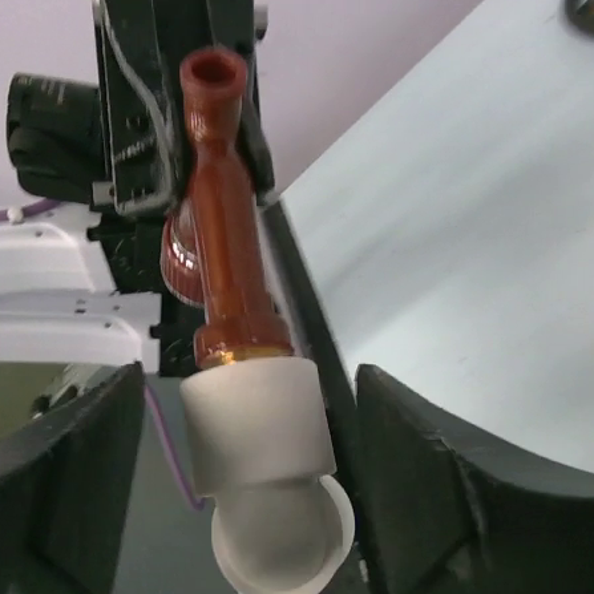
The threaded brown tube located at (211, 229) doesn't move. Which direction in the frame, up or down, does the white elbow fitting have to travel to reach it?

up

So in this frame, is the threaded brown tube off to the right or the left of the gripper?

left

